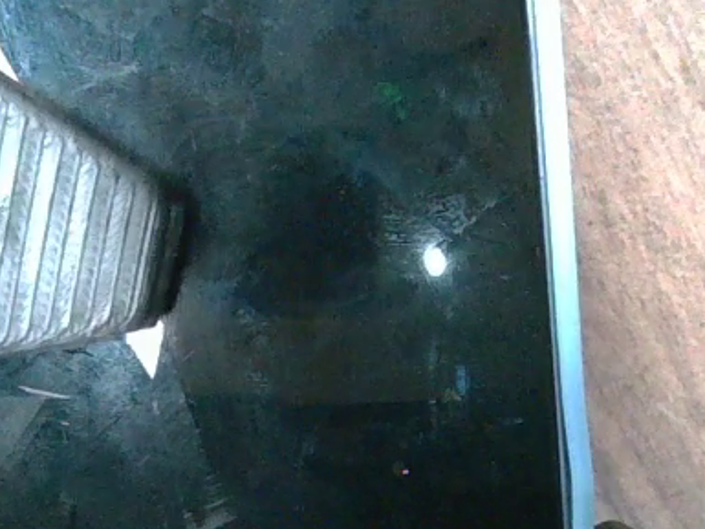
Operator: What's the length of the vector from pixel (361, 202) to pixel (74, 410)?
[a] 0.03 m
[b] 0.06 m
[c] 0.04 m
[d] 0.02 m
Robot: c
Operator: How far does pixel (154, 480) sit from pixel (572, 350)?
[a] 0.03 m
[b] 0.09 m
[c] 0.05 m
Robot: c
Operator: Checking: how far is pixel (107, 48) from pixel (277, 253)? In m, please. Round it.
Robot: 0.03 m
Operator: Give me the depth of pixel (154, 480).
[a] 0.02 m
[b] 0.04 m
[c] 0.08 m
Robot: c
